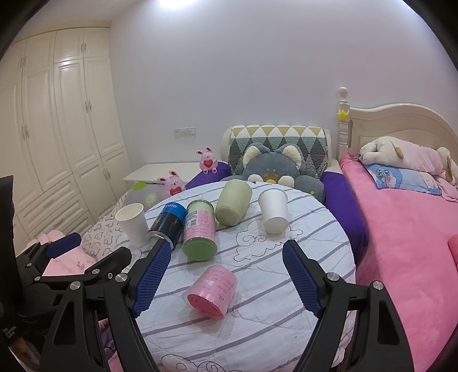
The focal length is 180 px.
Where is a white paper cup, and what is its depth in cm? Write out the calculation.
Position in the image: (272, 200)
Edge pixels: (261, 211), (287, 210)
Size in pixels = √((287 - 261)² + (211 - 210)²) = 26 px
True size ≈ 5.8 cm
Depth = focal length × true size / size in pixels = 180 × 5.8 / 26 = 40.2 cm
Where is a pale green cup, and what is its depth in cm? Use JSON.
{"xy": [232, 204], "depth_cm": 39.9}
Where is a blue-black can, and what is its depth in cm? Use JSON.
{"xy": [167, 226], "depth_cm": 35.6}
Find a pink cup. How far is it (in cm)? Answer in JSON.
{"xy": [210, 295], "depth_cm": 20.6}
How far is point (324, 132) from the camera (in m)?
0.994
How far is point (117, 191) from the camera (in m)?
1.850
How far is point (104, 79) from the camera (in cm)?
134.9
